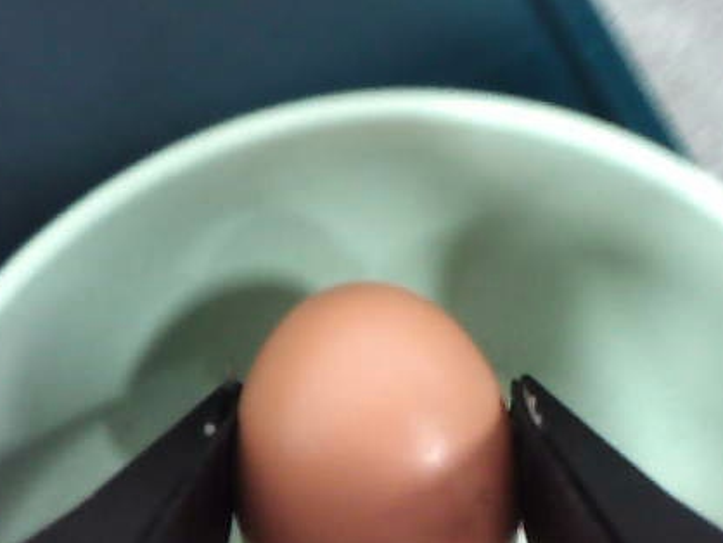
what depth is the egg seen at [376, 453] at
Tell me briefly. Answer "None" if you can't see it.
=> Estimated at 10.2cm.
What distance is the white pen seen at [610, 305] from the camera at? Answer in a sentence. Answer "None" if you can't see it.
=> None
